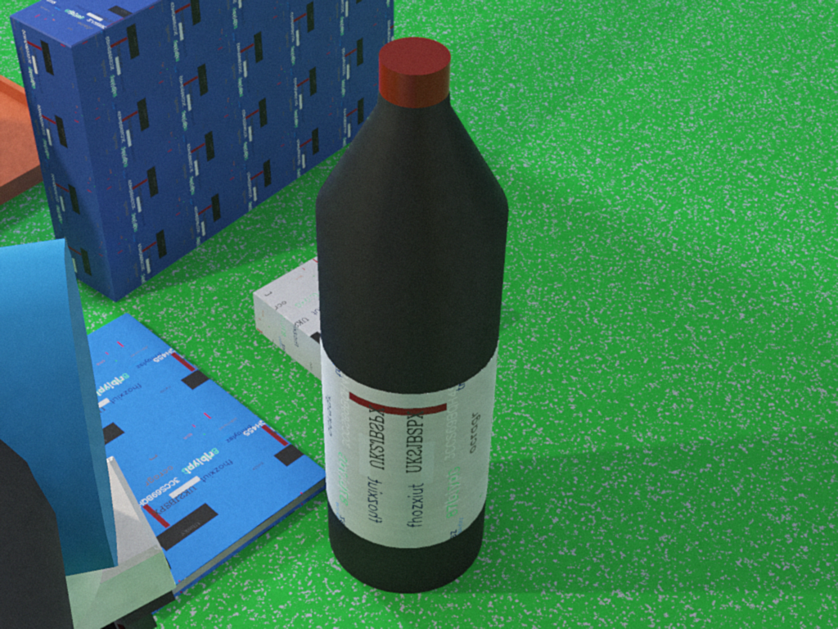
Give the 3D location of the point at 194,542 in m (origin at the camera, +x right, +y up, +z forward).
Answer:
(-0.124, -0.126, 0.752)

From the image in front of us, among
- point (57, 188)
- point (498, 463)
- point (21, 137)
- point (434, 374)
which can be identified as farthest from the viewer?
point (21, 137)

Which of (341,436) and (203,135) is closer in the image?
(341,436)

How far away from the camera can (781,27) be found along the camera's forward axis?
1197 mm

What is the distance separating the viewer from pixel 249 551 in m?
0.762

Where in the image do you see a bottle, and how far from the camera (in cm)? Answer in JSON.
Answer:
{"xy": [409, 330], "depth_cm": 61.1}

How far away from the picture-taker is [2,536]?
30.1cm

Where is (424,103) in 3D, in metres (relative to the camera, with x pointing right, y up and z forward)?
(0.002, 0.087, 0.565)

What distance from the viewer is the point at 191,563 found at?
0.742 m

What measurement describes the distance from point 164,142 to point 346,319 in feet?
1.025

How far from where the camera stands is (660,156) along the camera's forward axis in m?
1.050

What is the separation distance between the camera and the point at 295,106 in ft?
3.210

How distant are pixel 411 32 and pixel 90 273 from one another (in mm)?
404

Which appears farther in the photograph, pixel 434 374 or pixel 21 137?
pixel 21 137

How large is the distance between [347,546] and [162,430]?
0.149 metres

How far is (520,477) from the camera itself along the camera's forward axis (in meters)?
0.806

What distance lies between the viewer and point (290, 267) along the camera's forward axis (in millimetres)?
944

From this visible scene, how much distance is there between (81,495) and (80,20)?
0.523m
